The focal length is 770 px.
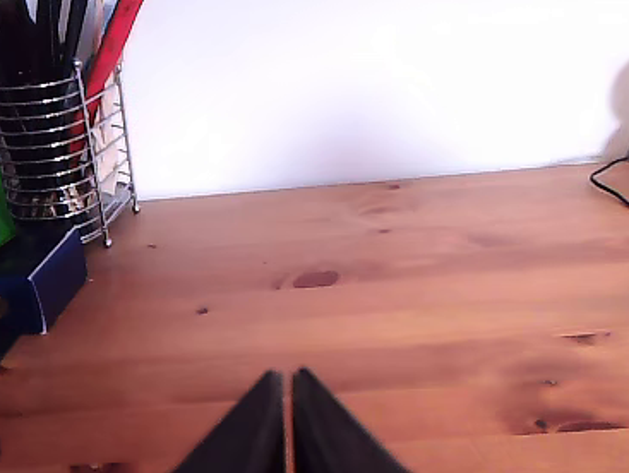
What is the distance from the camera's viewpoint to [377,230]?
702 millimetres

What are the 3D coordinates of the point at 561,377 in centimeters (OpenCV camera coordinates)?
(14.4, 8.3, 46.6)

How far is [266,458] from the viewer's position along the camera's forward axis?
0.103 m

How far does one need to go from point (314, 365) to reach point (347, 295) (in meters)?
0.102

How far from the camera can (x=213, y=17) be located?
2.415 ft

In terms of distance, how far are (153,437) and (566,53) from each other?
0.549 metres

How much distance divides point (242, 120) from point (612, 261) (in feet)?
1.214

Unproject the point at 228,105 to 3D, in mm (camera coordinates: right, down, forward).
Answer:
(-86, -132, 771)

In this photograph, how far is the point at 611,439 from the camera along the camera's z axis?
0.409 m

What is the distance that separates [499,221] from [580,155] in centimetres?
16.2

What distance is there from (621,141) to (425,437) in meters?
0.496

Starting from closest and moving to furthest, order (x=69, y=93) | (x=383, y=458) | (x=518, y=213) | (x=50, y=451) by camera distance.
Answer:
1. (x=383, y=458)
2. (x=50, y=451)
3. (x=69, y=93)
4. (x=518, y=213)

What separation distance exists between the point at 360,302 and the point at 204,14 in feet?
1.105

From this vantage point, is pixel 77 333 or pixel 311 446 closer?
pixel 311 446

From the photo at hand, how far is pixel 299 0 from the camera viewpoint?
73.4 centimetres

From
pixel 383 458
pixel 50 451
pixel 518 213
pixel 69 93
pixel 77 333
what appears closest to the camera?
pixel 383 458

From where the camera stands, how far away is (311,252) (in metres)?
0.662

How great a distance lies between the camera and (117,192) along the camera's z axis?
2.551 feet

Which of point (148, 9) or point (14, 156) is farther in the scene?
point (148, 9)

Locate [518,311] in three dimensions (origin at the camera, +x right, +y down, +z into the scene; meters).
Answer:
(0.140, 0.051, 0.546)

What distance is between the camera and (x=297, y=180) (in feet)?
2.637

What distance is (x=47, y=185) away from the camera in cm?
64.9

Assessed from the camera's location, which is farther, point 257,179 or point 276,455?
point 257,179
